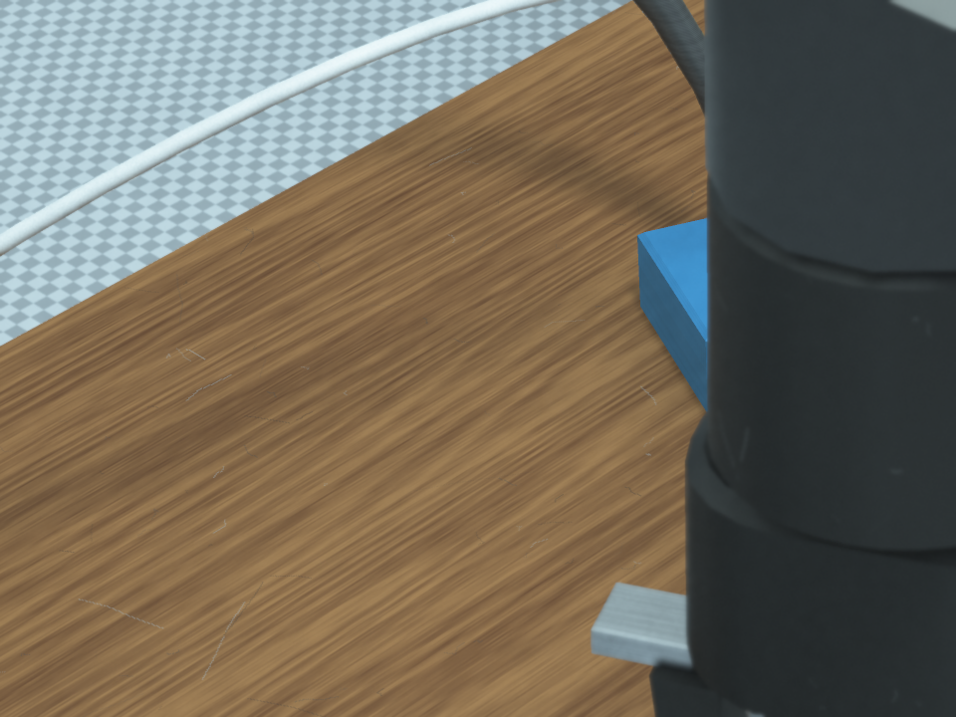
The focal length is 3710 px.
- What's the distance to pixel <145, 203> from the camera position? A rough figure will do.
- Pixel <145, 203> sits about 10 feet away.
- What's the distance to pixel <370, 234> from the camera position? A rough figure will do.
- Pixel <370, 234> sits about 4 feet away.
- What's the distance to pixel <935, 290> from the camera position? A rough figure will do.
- Pixel <935, 290> sits about 2 feet away.
